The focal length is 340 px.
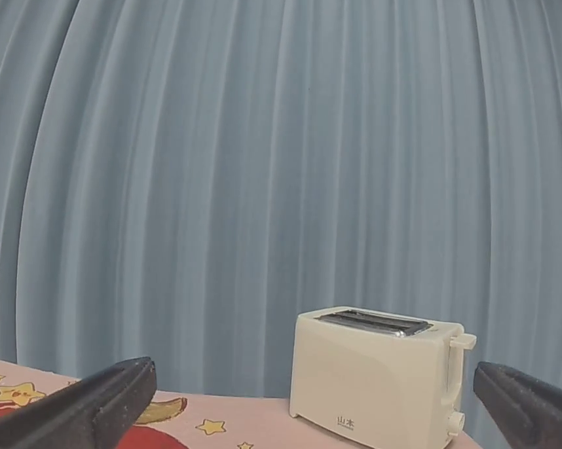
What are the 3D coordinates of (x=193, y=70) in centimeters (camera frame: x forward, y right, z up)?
(105.8, -30.0, 50.8)

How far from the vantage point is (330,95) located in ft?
3.472

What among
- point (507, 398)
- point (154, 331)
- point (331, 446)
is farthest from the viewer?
point (154, 331)

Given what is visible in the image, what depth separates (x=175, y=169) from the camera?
1044 mm

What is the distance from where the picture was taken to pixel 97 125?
1019 mm

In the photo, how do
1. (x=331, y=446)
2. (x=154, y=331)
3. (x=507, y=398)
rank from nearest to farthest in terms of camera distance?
(x=507, y=398), (x=331, y=446), (x=154, y=331)

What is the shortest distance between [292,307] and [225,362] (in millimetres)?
270

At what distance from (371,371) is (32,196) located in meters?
1.130

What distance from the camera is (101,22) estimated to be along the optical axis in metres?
1.062

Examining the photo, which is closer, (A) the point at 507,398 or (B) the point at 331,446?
(A) the point at 507,398

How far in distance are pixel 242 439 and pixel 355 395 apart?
0.523 feet

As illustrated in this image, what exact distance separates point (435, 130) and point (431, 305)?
0.597 m

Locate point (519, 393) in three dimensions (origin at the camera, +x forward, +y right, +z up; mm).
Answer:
(72, 61, -46)

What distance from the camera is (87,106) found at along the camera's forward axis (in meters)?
1.069

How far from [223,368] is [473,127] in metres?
1.179

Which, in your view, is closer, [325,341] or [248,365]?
[325,341]

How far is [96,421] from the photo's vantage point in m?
0.070

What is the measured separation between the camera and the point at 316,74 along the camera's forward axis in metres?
1.061

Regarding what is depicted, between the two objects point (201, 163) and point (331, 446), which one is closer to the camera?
point (331, 446)

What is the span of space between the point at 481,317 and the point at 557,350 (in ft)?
1.399

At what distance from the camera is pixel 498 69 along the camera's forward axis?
1083 millimetres

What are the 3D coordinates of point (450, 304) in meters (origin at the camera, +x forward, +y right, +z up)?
(1.046, 0.561, -0.276)

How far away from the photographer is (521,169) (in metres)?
1.066
